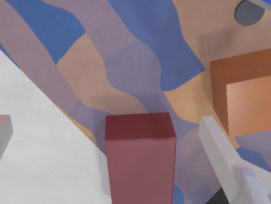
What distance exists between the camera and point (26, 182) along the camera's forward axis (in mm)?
258

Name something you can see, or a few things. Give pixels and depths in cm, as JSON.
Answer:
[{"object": "block", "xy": [269, 88], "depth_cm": 17.2}, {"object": "coin", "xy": [248, 12], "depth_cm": 17.5}]

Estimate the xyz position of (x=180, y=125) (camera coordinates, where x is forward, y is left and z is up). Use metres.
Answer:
(0.228, -0.037, -0.020)

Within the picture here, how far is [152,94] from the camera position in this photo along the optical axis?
208mm

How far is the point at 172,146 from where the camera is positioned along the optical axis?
0.196 metres

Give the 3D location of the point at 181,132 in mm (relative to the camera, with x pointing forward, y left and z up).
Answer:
(232, -38, -25)

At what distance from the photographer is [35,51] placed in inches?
7.10

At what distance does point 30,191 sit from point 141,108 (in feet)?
0.490

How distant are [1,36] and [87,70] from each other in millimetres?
65

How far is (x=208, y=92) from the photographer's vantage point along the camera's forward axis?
0.211 metres

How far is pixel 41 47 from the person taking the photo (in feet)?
0.588

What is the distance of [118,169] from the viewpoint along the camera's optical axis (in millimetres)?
207

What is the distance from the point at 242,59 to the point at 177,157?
0.106 m

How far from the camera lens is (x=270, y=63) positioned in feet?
0.582
